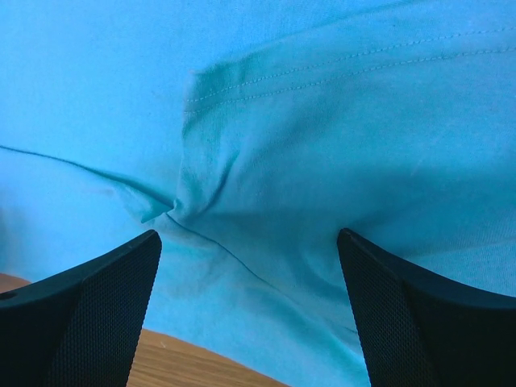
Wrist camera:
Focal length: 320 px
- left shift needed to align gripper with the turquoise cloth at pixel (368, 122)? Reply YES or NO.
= NO
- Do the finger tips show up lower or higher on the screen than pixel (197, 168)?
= lower
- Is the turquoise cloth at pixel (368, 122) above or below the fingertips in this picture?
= above
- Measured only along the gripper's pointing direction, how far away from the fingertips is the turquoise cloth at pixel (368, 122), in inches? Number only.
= 1.0
